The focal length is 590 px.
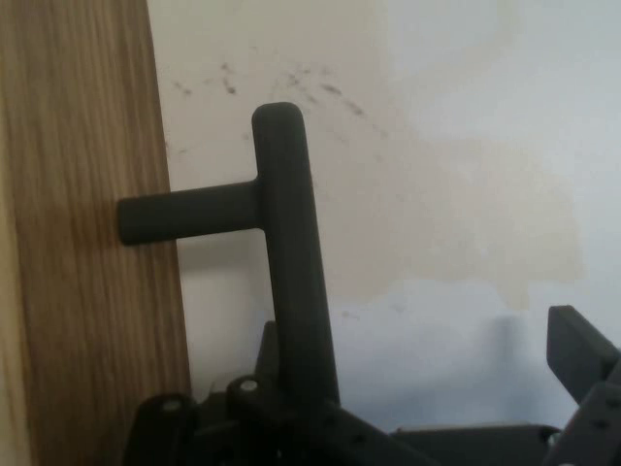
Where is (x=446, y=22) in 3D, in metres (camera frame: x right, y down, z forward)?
(0.053, -0.082, 0.232)

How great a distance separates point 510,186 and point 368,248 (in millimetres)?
59

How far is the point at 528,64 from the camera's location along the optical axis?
22.9 centimetres

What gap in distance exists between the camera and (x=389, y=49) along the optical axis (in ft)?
0.765

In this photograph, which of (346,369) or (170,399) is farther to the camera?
(346,369)

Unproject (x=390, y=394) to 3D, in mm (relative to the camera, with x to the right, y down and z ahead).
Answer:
(30, 61, 223)

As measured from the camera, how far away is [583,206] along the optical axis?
223 mm

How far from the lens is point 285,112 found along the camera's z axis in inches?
6.14

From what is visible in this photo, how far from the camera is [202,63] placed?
0.783 feet

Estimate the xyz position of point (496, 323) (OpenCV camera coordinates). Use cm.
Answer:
(7.0, 3.4, 22.2)

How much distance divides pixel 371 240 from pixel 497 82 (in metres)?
0.078

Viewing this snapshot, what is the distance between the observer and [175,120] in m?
0.238

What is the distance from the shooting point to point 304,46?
0.236 meters

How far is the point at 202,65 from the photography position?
0.783ft

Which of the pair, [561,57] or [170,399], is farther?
[561,57]

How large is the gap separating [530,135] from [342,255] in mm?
85

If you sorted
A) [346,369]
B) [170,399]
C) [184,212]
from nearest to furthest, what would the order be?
1. [170,399]
2. [184,212]
3. [346,369]

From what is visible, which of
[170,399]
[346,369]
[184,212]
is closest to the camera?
[170,399]

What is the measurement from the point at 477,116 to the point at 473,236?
47mm

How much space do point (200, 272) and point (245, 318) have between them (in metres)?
0.026

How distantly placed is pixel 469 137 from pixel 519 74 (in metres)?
0.031

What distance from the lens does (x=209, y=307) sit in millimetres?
231
